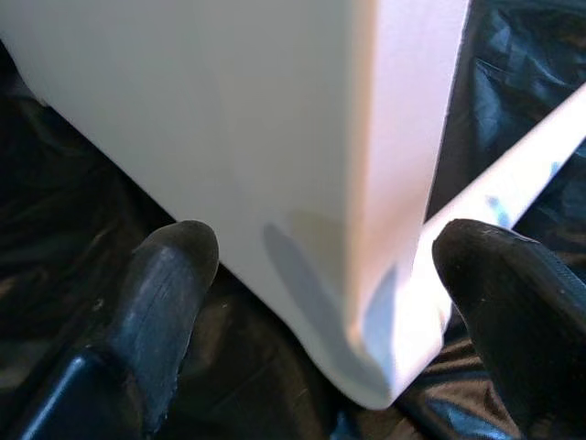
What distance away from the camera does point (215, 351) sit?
21.1cm

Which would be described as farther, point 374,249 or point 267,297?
point 267,297

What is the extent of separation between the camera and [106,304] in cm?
6.1

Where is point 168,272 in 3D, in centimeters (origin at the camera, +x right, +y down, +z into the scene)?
(-2.5, 1.0, 7.1)

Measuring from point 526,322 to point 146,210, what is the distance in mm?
273

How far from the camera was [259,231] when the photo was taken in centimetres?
15.9

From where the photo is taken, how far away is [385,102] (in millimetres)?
87

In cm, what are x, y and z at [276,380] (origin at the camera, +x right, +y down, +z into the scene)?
(-1.2, 8.7, 19.9)

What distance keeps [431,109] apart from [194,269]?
0.071m

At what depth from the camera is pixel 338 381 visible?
0.191 meters

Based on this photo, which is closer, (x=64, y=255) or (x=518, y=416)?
(x=518, y=416)

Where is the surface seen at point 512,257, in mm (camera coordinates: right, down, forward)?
(41, 8, 71)

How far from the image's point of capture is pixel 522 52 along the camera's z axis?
0.439 meters

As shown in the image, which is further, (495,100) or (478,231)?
(495,100)

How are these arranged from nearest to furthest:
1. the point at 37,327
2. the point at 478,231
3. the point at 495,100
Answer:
the point at 478,231, the point at 37,327, the point at 495,100

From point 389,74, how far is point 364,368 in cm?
12.6

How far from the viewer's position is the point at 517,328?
70mm

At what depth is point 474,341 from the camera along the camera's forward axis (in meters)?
0.085

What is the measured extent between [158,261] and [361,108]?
0.055 metres

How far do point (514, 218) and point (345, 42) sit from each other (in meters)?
0.186

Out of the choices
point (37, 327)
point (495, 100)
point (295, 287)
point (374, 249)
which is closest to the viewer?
point (374, 249)

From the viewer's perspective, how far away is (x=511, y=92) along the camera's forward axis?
0.384 meters

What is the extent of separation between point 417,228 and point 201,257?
7.3 cm
